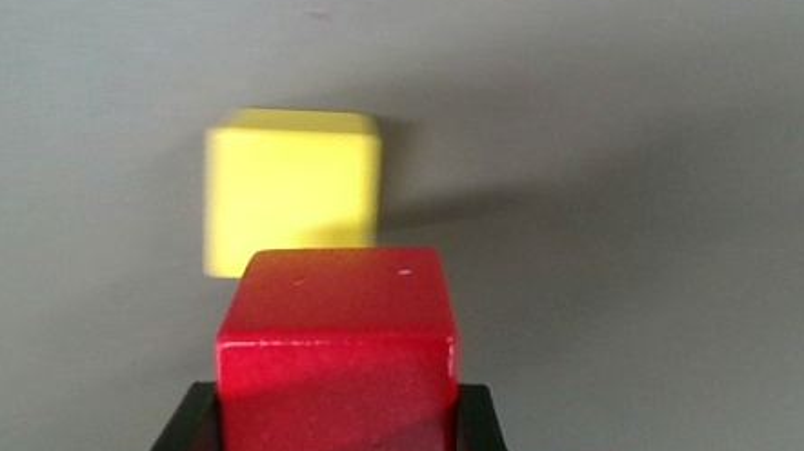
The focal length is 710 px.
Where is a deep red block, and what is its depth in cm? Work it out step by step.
Pixel: (339, 393)
Edge pixels: (217, 391), (457, 391)
Apparent size = 457 - 217 = 240 px
Real size ≈ 5.0 cm
Distance = focal length · real size / apparent size = 710 · 5.0 / 240 = 14.8 cm
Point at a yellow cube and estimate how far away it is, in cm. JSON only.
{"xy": [291, 190], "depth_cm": 23.3}
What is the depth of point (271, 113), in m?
0.259
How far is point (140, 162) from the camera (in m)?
0.267
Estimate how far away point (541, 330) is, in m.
0.293
